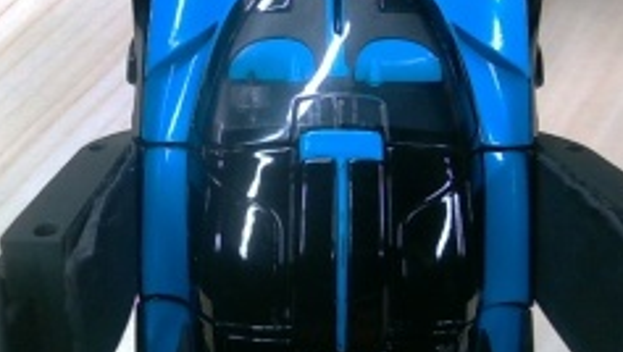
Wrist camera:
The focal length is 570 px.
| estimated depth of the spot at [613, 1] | 19.5 centimeters |
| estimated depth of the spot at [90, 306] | 6.8 centimeters |
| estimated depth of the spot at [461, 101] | 8.1 centimeters |
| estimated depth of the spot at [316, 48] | 8.0 centimeters |
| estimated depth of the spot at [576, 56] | 18.8 centimeters |
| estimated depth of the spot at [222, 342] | 7.6 centimeters |
